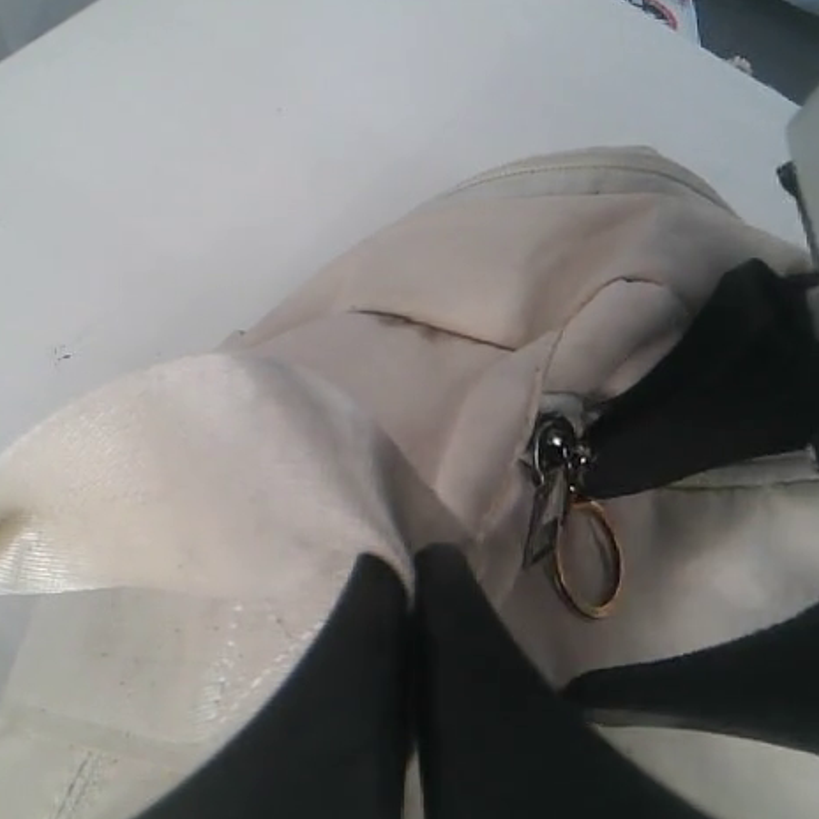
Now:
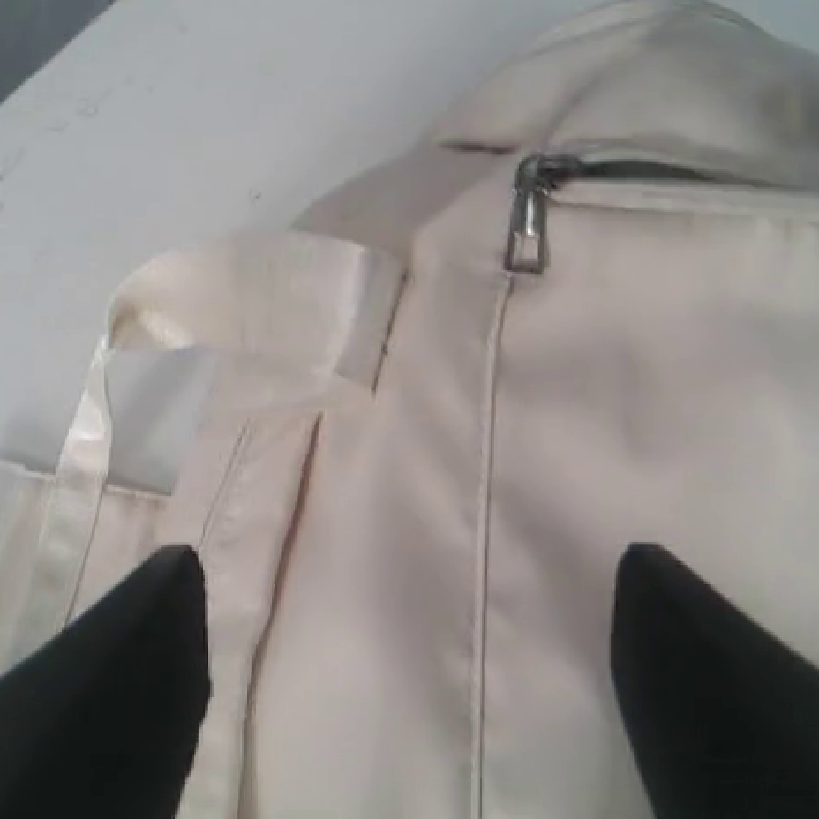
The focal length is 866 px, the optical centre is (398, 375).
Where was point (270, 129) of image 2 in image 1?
[77, 291]
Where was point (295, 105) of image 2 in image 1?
[108, 265]
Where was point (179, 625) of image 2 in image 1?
on the gripper
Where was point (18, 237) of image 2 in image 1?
out of view
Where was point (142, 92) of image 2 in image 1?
out of view
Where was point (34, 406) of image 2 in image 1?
out of view
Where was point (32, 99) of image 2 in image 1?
out of view
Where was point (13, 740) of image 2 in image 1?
on the gripper
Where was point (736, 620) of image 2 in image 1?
on the gripper
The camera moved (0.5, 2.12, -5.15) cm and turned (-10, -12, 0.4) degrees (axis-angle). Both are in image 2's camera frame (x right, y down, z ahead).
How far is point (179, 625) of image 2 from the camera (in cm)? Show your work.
Match in image 1: it moves with the camera, so can't triangulate
Depth by eye ≈ 10.4 cm
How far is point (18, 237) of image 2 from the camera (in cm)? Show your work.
Match in image 1: out of view, so can't triangulate
Depth by eye ≈ 43.9 cm
